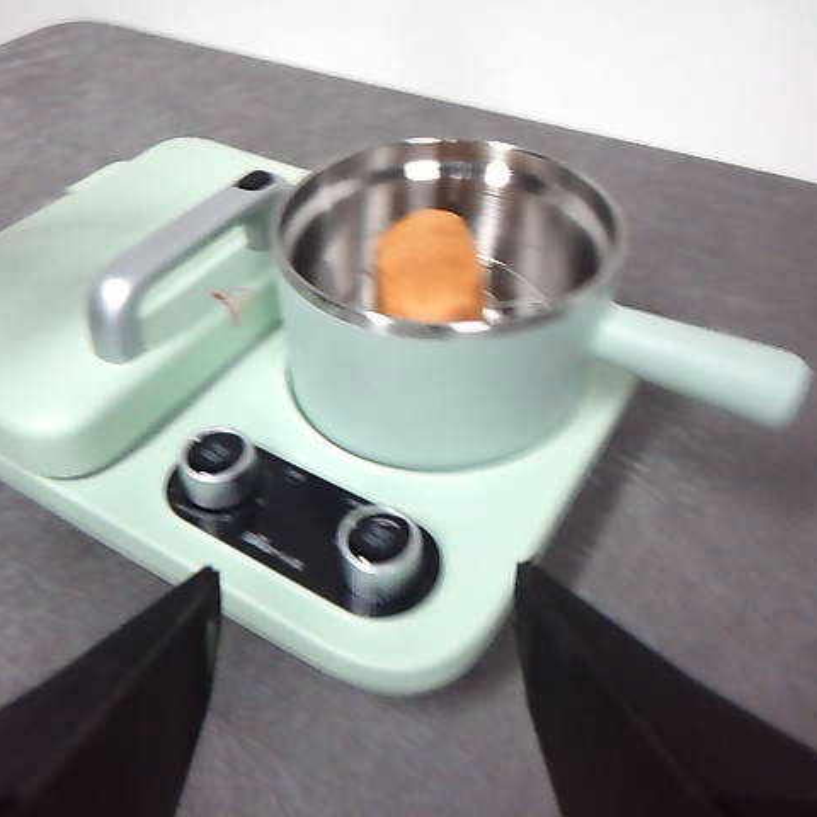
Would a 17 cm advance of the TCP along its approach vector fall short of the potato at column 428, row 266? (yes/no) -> yes
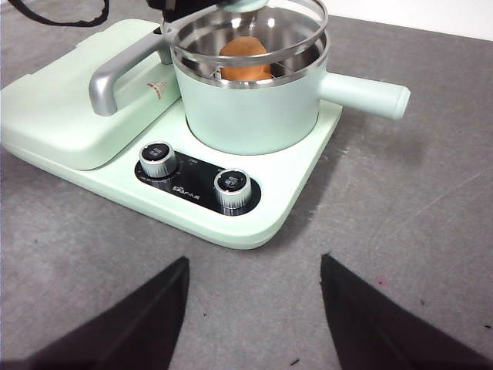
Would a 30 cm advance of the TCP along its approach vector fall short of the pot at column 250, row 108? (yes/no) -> no
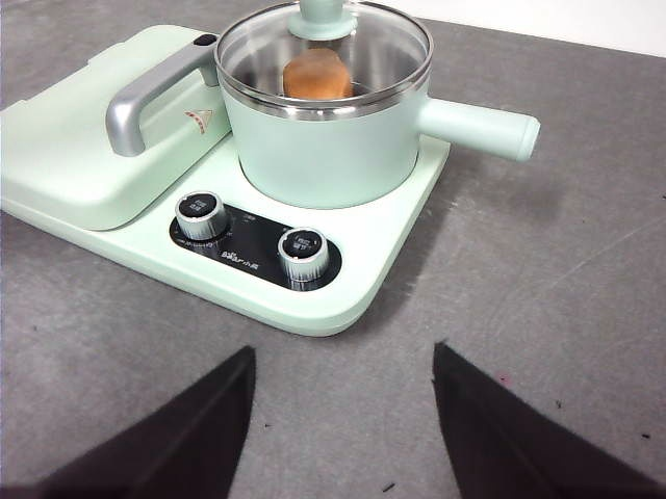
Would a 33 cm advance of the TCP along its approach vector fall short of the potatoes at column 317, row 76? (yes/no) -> no
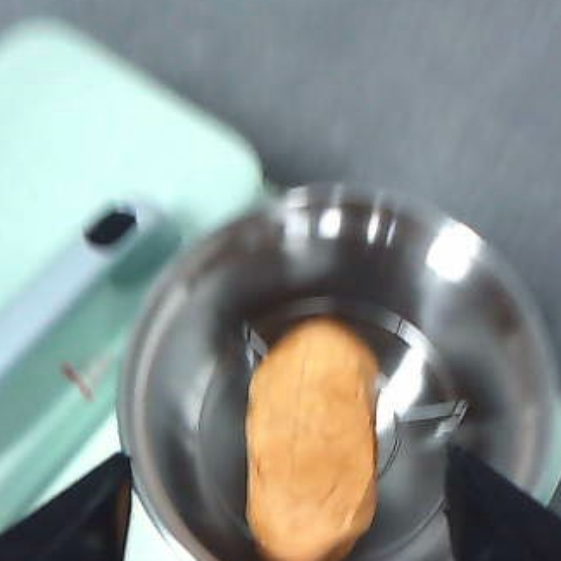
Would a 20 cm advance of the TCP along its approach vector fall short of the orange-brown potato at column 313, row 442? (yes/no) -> no
